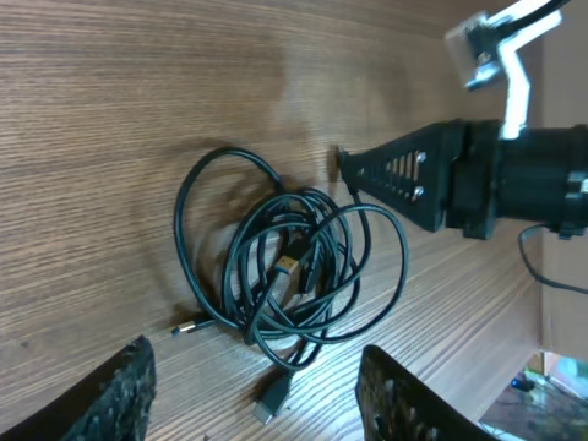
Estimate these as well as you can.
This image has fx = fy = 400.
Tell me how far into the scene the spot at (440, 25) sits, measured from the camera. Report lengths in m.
approx. 0.467 m

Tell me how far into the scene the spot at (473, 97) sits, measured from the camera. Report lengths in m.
approx. 0.532 m

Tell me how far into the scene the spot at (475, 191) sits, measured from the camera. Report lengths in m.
approx. 0.240 m

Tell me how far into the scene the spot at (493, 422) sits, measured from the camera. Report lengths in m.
approx. 2.213 m

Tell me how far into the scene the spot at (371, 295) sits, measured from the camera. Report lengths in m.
approx. 0.411 m

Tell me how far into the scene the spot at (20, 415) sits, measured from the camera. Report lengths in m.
approx. 0.202 m

